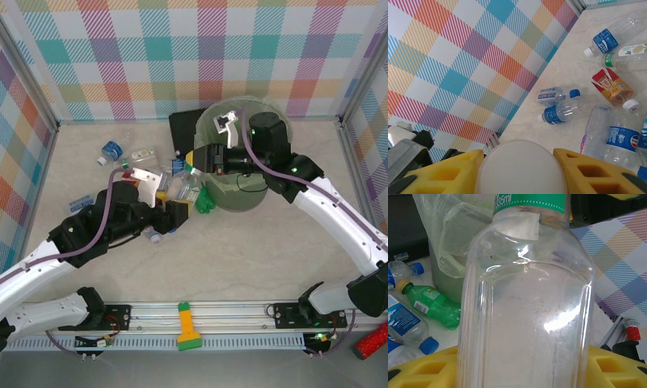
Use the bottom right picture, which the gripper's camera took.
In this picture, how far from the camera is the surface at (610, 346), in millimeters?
Depth: 553 mm.
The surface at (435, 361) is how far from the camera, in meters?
0.069 m, roughly.
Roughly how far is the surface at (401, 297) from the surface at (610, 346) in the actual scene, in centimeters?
Straight line: 65.0 cm.
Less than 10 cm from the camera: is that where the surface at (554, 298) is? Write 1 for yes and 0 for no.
1
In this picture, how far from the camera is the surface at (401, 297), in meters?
It's roughly 0.362 m from the lens.
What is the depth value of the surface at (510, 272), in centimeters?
Depth: 6.6 cm.
